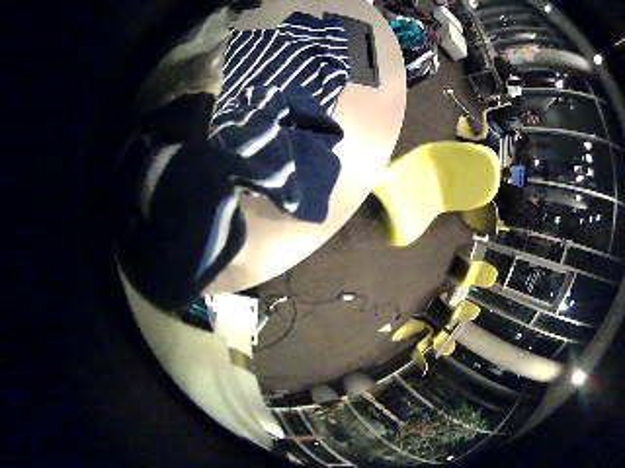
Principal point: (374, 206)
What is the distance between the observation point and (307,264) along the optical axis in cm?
98.6

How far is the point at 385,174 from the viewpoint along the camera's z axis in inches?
26.88

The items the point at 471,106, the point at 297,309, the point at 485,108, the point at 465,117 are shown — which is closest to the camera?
the point at 297,309

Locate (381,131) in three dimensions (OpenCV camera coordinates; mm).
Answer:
(15, -160, 294)

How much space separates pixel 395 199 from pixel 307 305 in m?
1.13

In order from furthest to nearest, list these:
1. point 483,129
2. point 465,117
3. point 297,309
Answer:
point 465,117 > point 483,129 > point 297,309

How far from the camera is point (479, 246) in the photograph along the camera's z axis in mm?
2810

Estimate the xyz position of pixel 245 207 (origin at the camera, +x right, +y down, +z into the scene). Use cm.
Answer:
(-19.9, 0.3, 17.8)

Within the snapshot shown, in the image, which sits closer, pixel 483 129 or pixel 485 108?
pixel 483 129

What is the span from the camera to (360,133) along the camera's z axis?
268 millimetres

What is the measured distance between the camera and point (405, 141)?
1292 millimetres

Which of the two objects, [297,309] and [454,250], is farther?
[454,250]

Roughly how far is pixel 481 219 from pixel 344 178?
50.26 inches

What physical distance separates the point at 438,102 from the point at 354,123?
1885 millimetres

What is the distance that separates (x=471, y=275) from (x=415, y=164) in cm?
239.0

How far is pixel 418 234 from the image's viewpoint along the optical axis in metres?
0.90

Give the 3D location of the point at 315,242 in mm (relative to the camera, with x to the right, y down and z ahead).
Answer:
(-109, 68, 253)

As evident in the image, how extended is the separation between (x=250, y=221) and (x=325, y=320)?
146.7 centimetres

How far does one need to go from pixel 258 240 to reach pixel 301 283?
1.02 meters

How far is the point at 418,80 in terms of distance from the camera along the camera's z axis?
1.865ft

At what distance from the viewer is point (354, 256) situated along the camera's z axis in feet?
3.94

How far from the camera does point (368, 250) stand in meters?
1.27
